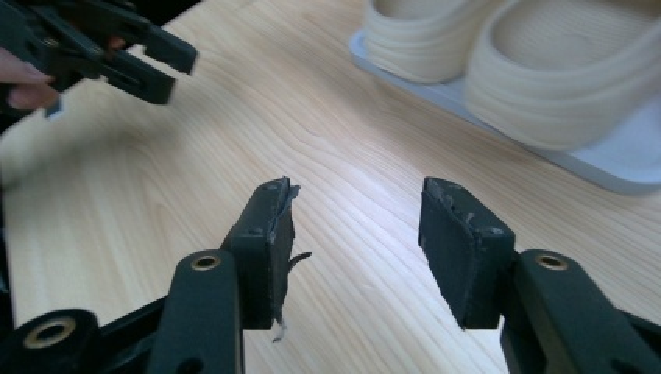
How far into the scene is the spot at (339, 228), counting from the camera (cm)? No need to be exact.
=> Around 22 centimetres.
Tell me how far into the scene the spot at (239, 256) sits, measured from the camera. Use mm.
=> It's 72 millimetres away.
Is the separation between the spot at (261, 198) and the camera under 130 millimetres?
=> Yes.
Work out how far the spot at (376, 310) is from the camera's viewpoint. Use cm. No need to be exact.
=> I'd say 18 centimetres.
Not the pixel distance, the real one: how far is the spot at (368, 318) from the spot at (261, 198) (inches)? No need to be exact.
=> 5 inches or so.
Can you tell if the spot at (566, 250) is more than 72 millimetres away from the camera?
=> Yes.
